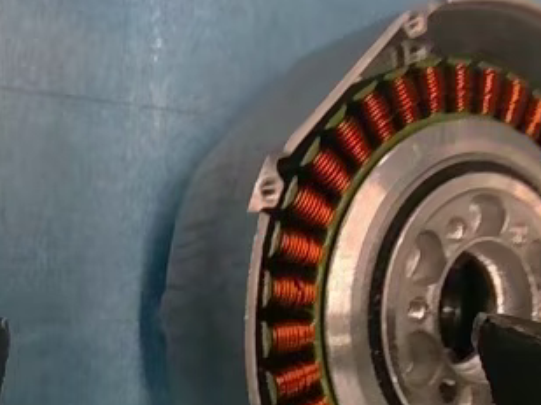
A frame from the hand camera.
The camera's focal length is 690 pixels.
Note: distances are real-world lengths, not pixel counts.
Between the point at (216, 167) and the point at (77, 100), the distance is 0.029 meters.
A straight line from the point at (366, 97) to the point at (386, 404) would be 0.053 meters long.
The camera's distance to the point at (386, 404) comes out to 0.121 meters.
The distance from the camera to the point at (366, 97) is 0.124 meters.
